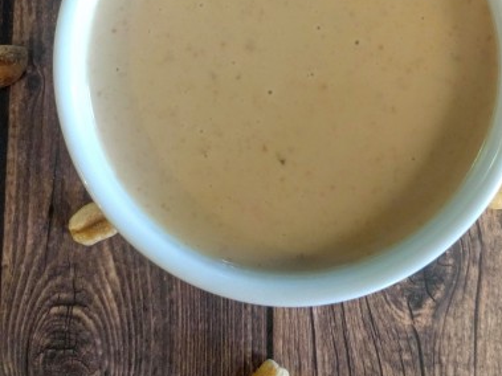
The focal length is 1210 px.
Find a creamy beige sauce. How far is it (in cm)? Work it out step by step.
Pixel: (292, 66)
Edge pixels: (101, 126), (486, 7)
Size in the image = √((486 − 101)² + (126 − 7)²) = 403 px
True size ≈ 8.3 cm
Distance from the camera = focal length × true size / size in the image = 1210 × 8.3 / 403 = 24.9 cm
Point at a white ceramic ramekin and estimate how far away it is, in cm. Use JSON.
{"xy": [82, 105], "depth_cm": 24.8}
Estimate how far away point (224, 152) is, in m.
0.247
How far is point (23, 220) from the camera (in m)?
0.268
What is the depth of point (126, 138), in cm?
24.9
